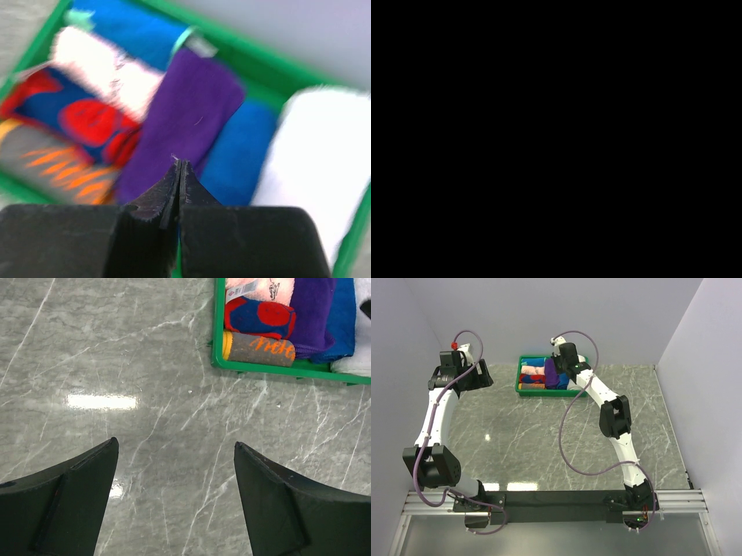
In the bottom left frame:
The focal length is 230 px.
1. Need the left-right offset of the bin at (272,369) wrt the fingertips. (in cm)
14 cm right
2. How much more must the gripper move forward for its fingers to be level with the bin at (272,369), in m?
approximately 0.21 m
